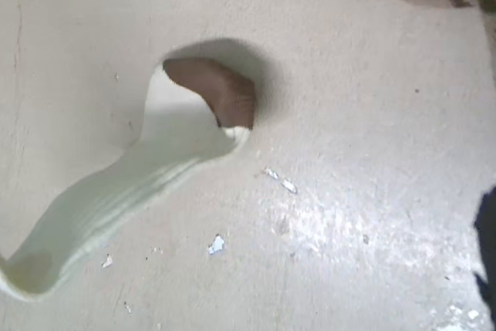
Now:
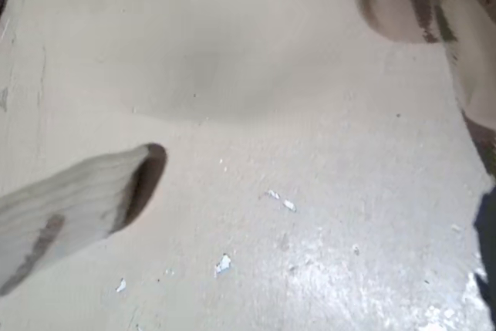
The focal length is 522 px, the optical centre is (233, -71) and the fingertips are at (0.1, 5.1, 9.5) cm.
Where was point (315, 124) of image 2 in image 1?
[318, 97]
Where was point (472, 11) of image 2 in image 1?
out of view
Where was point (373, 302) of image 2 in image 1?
[384, 297]
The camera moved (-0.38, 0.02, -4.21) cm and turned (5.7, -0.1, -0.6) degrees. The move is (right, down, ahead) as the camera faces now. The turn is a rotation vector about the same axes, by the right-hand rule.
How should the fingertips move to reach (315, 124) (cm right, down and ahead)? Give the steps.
In image 1: (318, 97)
Lens distortion: small, but non-square pixels can throw off triangulation
Estimated depth ≈ 25.9 cm
Right of the camera ≈ 4.0 cm
Down from the camera ≈ 9.0 cm
From the fingertips = (right, down, depth) − fingertips = (4.0, 9.0, 25.9) − (0.1, 5.1, 9.5) = (3.9, 3.9, 16.4) cm
Would the fingertips close on that exact spot? no
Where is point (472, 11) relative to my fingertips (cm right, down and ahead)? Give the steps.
In image 1: out of view, so can't triangulate
Estimated depth ≈ 16.8 cm
Right of the camera = (x − centre x) × depth ÷ focal length = (472 − 233) × 16.8 ÷ 522 = 7.7 cm
Down from the camera = (y − centre y) × depth ÷ focal length = (11 − (-71)) × 16.8 ÷ 522 = 2.6 cm
From the fingertips = (right, down, depth) − fingertips = (7.7, 2.6, 16.8) − (0.1, 5.1, 9.5) = (7.6, -2.5, 7.3) cm
Would the fingertips close on that exact spot? no
